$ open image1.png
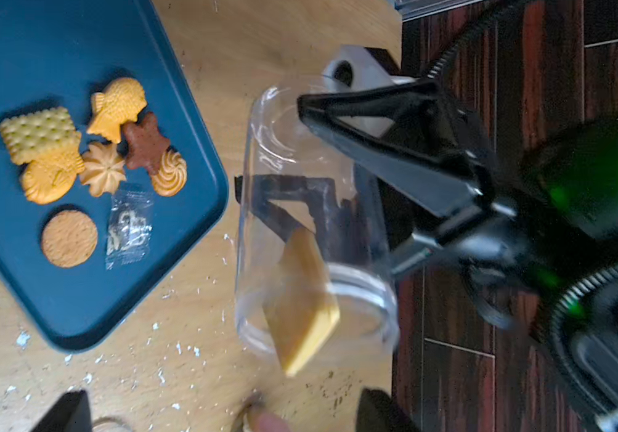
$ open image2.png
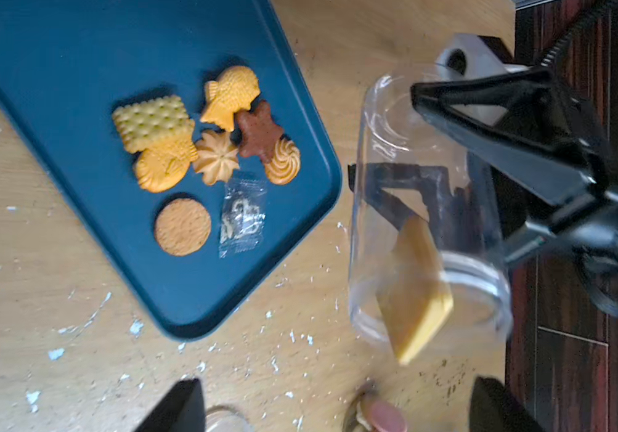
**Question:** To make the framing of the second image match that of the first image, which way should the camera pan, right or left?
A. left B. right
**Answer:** B. right

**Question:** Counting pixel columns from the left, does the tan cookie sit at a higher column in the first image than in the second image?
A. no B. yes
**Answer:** A. no

